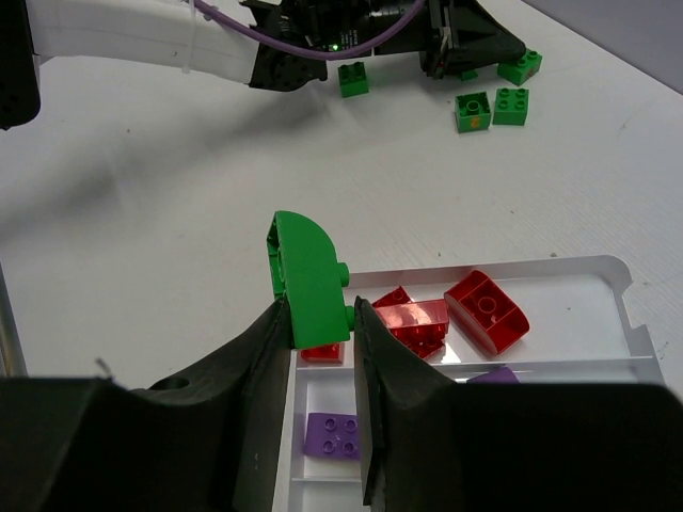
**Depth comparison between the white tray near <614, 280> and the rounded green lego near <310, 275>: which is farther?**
white tray

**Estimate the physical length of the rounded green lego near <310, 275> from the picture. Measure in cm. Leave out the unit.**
4.6

